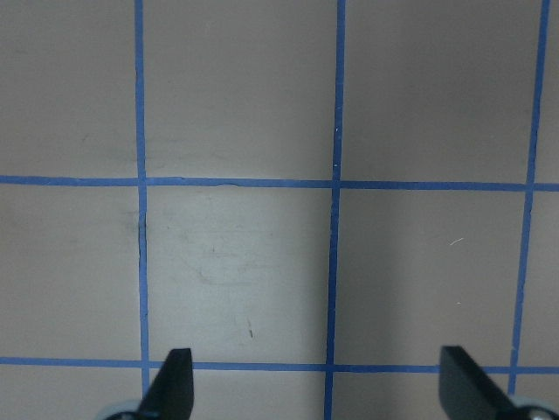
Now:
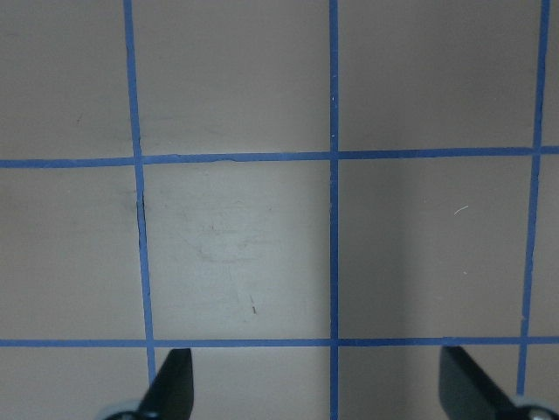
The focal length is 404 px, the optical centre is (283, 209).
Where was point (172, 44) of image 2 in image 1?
[181, 69]
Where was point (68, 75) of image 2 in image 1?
[76, 95]
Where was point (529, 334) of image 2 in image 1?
[519, 364]
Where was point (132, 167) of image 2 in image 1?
[135, 188]
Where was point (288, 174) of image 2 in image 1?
[290, 201]
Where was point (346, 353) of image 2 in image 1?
[340, 380]
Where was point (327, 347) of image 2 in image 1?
[322, 373]
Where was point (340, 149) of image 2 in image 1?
[342, 178]
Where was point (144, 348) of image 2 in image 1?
[139, 369]
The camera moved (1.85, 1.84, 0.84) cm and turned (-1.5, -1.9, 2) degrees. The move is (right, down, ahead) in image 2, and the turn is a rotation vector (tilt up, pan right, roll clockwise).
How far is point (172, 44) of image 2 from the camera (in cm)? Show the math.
Same point in image 1: (181, 69)
Lens distortion: small
Corrected for the turn = (181, 69) rotated by (1.5, 1.9, -2) degrees = (189, 62)
Shift in y = 62 - 44 = 18 px
Pixels from centre = 62 - 209 = -147 px
Depth = (focal length * move down - pixels from centre * move ahead) / shift = (404 * 1.84 - (-147) * 0.84) / 18 = (743.36 - (-123.48)) / 18 = 866.84 / 18 = 48.2 cm
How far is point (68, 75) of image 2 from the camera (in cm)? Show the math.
Same point in image 1: (76, 95)
Lens distortion: small
Corrected for the turn = (76, 95) rotated by (1.5, 1.9, -2) degrees = (87, 92)
Shift in x = 87 - 68 = 19 px
Pixels from centre = 87 - 283 = -196 px
Depth = (focal length * move right - pixels from centre * move ahead) / shift = (404 * 1.85 - (-196) * 0.84) / 19 = (747.4 - (-164.64)) / 19 = 912.04 / 19 = 48.0 cm
